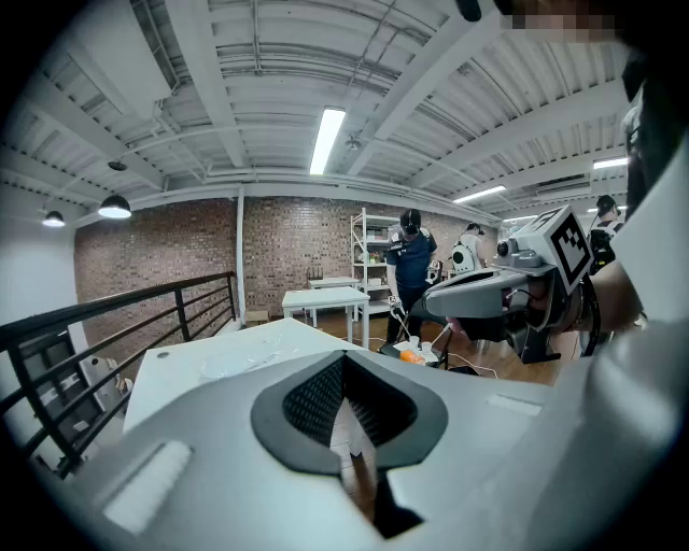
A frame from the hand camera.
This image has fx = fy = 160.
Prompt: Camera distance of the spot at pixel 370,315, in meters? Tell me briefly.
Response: About 3.1 m.

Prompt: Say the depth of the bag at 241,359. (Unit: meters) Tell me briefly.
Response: It's 0.5 m away.

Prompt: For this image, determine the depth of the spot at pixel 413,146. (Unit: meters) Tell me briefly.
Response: It's 2.2 m away.

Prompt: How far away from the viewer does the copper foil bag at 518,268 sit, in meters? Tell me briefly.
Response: I can't tell, because I don't see any copper foil bag.

